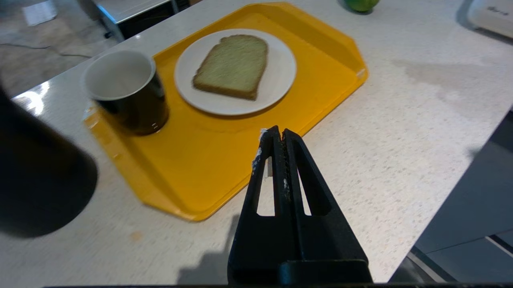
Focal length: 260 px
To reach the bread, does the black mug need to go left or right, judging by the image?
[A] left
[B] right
B

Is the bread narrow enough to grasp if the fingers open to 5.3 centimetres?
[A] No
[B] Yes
A

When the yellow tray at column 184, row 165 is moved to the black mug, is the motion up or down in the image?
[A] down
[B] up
B

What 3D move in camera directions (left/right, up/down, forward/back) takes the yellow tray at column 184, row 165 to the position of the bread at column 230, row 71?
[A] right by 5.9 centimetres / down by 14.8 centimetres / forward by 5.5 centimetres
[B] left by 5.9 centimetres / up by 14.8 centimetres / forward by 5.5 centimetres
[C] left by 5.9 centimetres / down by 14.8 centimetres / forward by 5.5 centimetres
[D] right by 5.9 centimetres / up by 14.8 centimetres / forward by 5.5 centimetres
D

